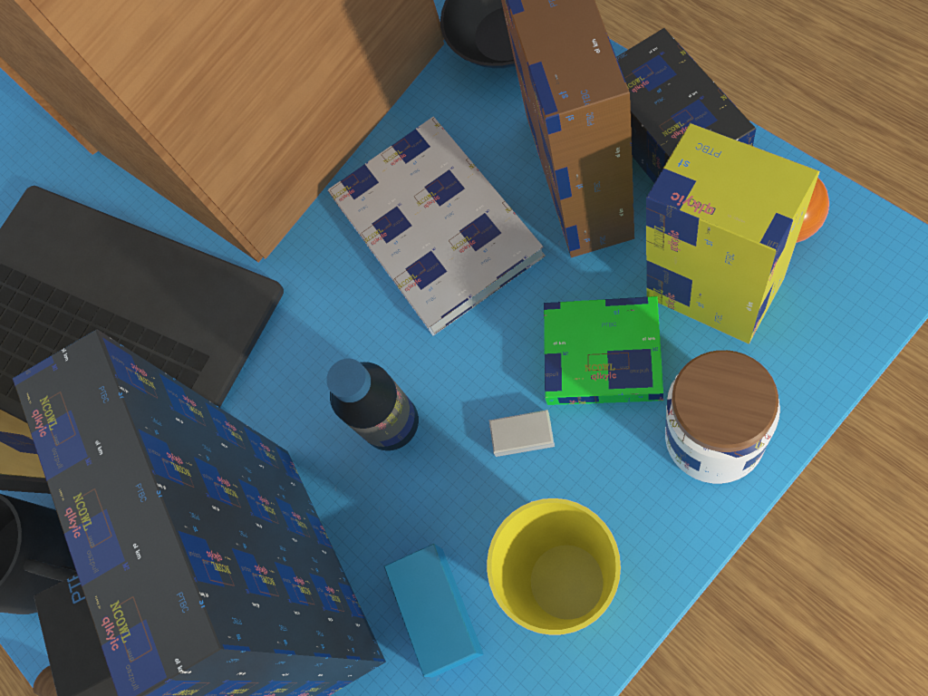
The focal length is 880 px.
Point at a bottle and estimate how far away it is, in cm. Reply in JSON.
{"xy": [372, 403], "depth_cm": 66.1}
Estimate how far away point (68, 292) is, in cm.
85.4
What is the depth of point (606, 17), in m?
1.711
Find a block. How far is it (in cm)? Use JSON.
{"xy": [521, 433], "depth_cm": 71.4}
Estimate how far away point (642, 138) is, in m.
0.748
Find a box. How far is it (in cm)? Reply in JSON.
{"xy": [576, 117], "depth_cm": 59.1}
